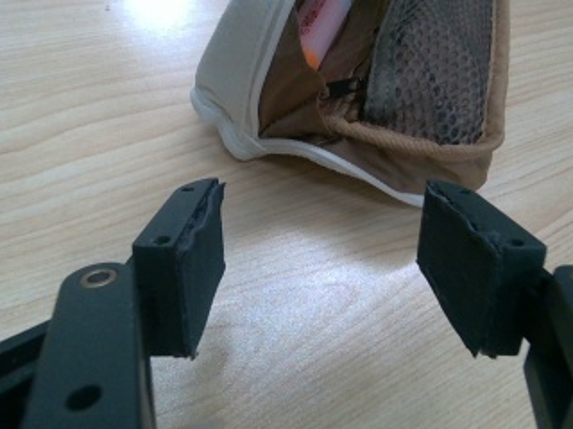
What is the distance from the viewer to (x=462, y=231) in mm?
84

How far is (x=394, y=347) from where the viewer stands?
5.16 inches

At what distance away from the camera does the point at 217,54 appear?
0.455ft

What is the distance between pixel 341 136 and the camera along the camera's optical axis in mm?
139

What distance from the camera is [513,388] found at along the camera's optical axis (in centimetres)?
12.7

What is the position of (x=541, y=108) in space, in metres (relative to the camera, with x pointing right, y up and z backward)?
(0.149, 0.062, -0.221)

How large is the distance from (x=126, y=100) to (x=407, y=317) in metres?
0.157

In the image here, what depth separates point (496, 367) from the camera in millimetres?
130

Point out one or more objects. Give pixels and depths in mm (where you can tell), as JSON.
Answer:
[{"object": "zip puller", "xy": [346, 86], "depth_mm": 142}, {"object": "mesh pocket", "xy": [428, 72]}]

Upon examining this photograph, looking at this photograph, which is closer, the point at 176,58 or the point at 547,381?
the point at 547,381

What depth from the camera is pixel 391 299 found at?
14.1 cm

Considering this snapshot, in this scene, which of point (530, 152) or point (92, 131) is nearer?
point (92, 131)

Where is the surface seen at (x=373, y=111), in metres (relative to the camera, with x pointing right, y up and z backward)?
(0.030, 0.036, -0.135)

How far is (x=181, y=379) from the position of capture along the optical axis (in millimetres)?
119

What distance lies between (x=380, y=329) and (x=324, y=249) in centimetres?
3.6

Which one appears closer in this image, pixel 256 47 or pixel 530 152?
pixel 256 47

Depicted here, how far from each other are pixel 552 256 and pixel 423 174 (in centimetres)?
7.3

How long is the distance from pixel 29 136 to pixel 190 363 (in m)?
0.120
